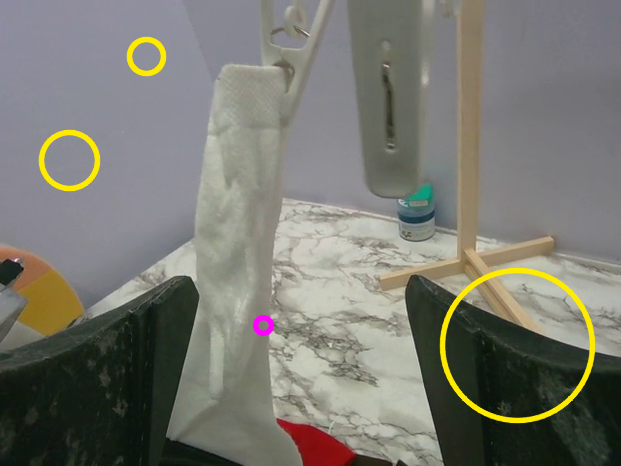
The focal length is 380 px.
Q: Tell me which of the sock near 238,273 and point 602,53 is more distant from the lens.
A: Depth comparison of the sock near 238,273 and point 602,53: the farther is point 602,53.
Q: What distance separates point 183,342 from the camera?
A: As far as I can tell, point 183,342 is 13.5cm from the camera.
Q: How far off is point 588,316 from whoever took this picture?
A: The image puts point 588,316 at a depth of 47.6cm.
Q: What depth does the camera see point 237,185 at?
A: The estimated depth of point 237,185 from the camera is 17.4cm.
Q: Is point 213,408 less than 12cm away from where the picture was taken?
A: nope
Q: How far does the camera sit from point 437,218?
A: The distance from the camera to point 437,218 is 70.0cm.
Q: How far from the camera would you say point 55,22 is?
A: Point 55,22 appears at a camera distance of 62.7cm.
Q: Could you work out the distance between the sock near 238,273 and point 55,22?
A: Straight-line distance, the sock near 238,273 to point 55,22: 70.5cm.
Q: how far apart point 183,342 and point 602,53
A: Going straight from point 183,342 to point 602,53 covers 53.9cm.
